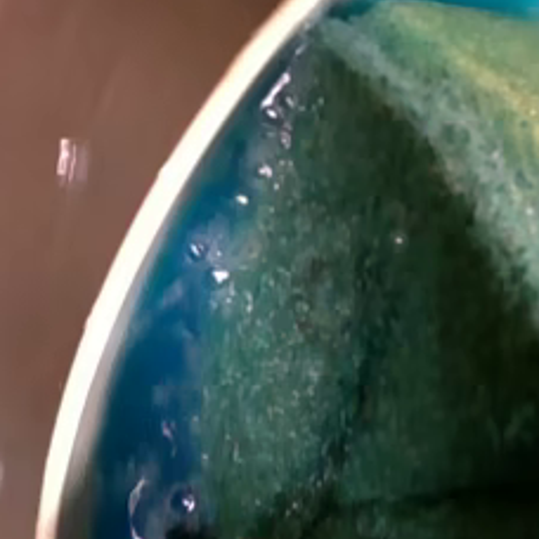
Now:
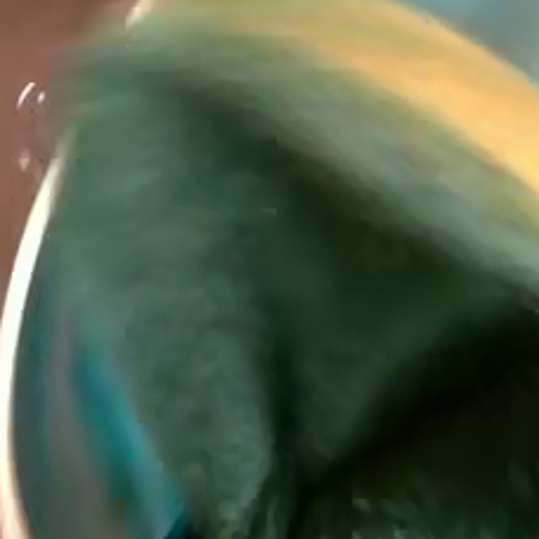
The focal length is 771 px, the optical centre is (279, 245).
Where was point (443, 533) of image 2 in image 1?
moved
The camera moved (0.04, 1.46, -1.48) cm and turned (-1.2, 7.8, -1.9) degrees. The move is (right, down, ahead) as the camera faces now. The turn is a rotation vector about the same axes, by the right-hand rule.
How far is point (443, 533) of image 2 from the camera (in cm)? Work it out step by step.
Match in image 1: it moved, so can't triangulate
Depth by eye ≈ 7.5 cm
